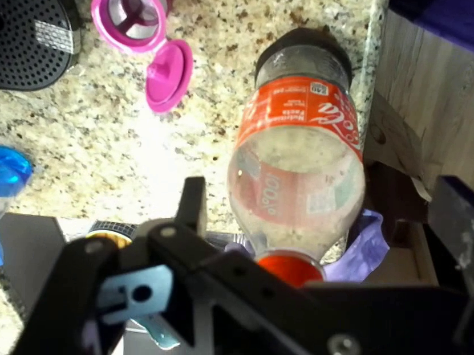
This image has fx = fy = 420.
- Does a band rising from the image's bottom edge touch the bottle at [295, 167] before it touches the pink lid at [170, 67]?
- yes
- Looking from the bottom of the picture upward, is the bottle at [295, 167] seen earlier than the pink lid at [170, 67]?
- yes
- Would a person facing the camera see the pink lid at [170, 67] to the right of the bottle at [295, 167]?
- yes
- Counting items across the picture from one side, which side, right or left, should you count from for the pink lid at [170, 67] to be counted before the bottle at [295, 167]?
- left
